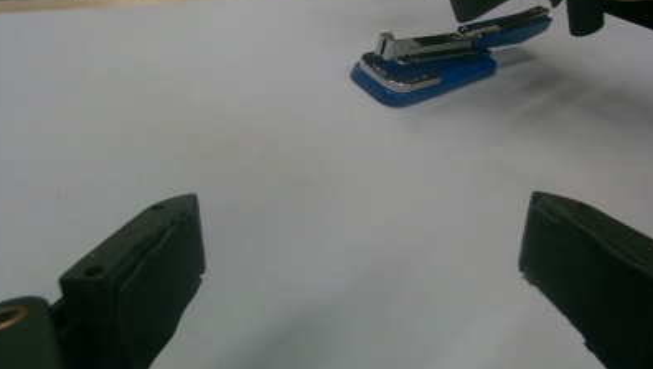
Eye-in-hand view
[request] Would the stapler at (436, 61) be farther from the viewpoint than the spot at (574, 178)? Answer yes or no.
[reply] Yes
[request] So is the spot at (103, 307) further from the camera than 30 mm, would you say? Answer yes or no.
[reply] Yes
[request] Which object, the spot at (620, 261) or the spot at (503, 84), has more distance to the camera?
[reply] The spot at (503, 84)
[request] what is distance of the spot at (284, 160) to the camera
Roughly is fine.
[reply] About 205 mm
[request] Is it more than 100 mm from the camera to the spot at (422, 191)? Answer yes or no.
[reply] Yes
